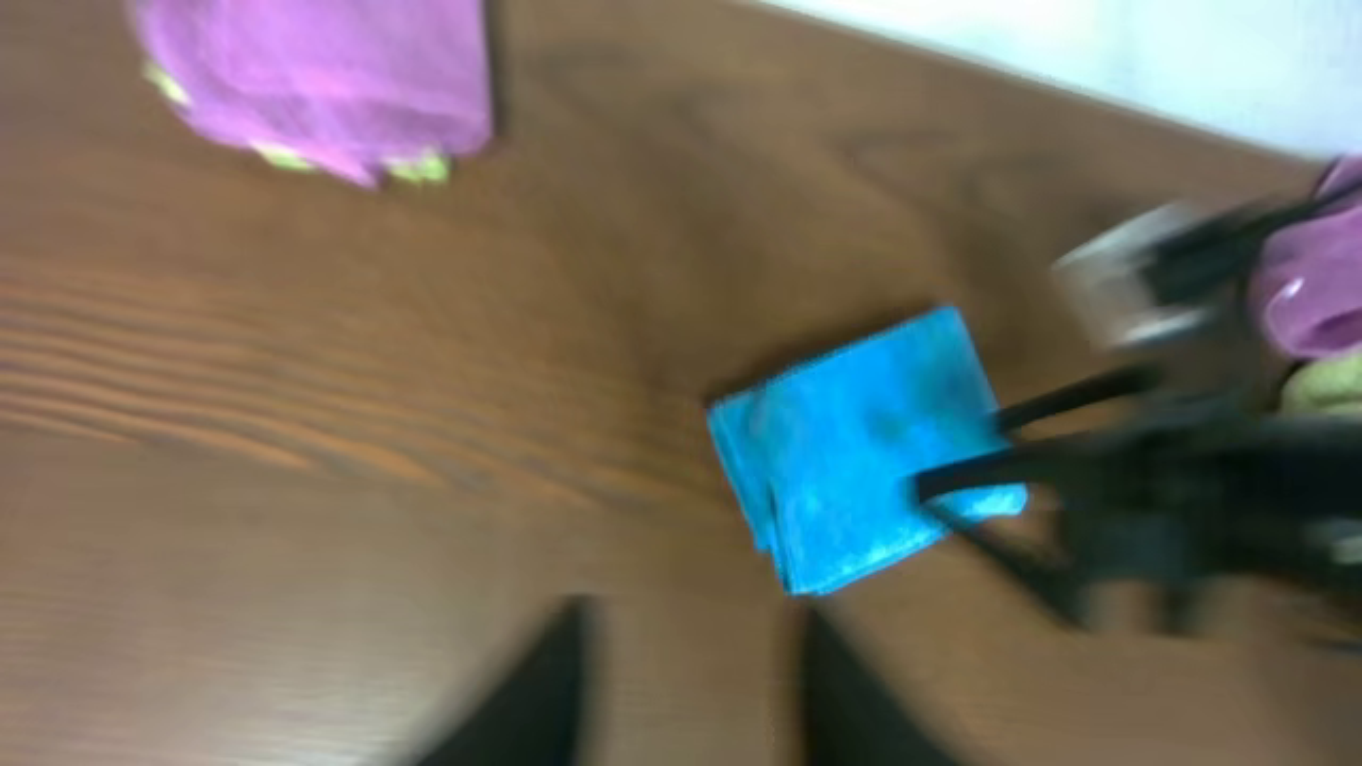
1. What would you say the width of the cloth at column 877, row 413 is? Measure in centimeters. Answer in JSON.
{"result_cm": 14}
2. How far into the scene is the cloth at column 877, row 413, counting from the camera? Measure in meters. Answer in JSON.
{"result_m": 0.36}
